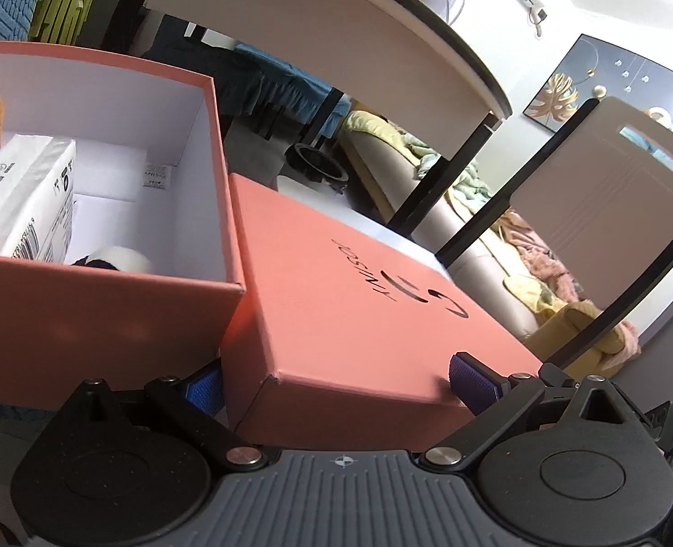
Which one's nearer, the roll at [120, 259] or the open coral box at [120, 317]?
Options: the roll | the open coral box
the open coral box
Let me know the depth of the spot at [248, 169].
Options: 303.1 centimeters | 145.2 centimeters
145.2 centimeters
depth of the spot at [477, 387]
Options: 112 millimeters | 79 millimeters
112 millimeters
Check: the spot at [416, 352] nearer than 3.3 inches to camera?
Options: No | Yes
No
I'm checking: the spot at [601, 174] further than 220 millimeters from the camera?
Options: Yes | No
Yes
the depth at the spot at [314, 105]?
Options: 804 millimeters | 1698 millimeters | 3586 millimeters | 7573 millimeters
1698 millimeters
